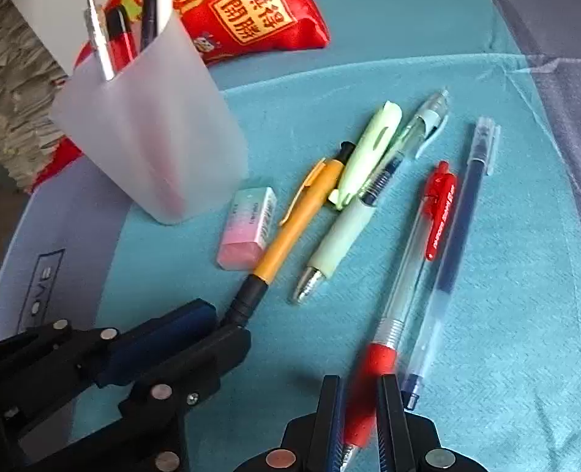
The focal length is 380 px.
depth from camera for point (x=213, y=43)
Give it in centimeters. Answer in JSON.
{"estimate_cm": 25.7}
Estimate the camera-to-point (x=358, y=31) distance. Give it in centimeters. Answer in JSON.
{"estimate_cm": 25.5}
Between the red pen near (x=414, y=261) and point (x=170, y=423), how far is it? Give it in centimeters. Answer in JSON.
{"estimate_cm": 10.7}
